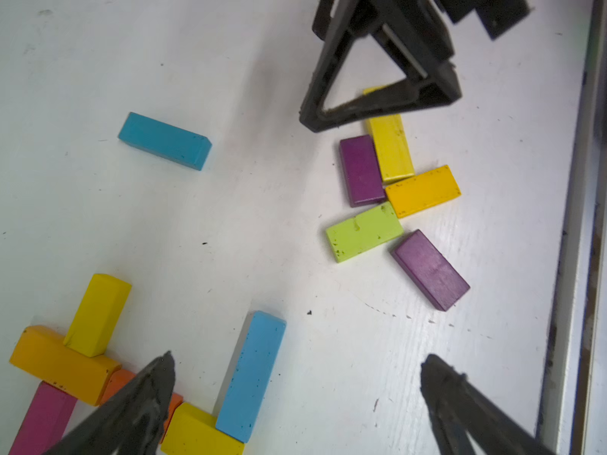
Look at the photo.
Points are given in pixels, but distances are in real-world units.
The point at (x=300, y=352) and the point at (x=191, y=318) are 4.0 inches apart.
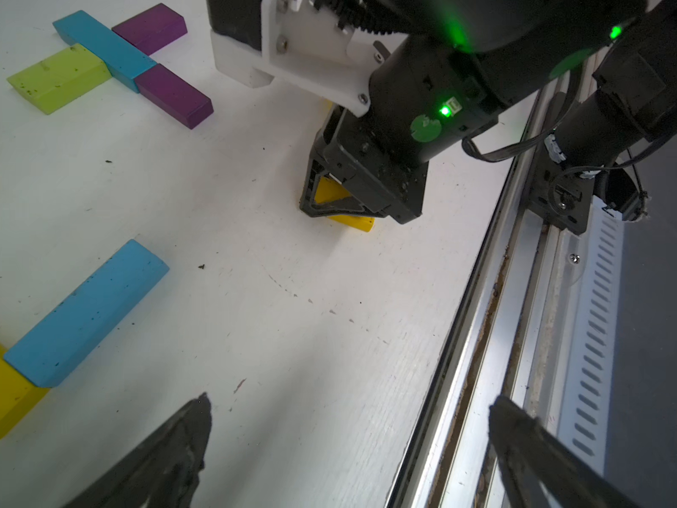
The point at (x=463, y=282) and the point at (x=38, y=223) are 12.9 inches apart.
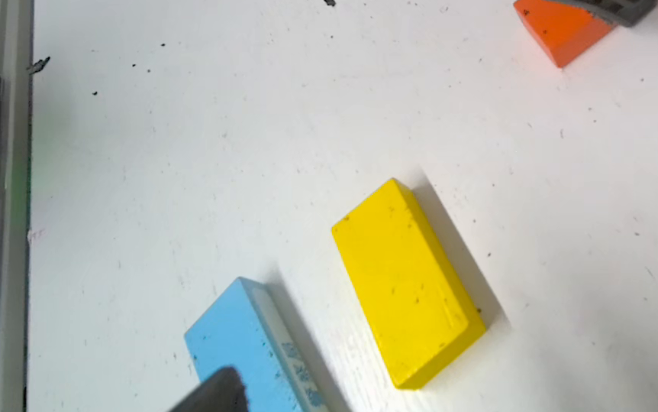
The point at (x=156, y=94) and the point at (x=461, y=285) are 8.6 inches apart.
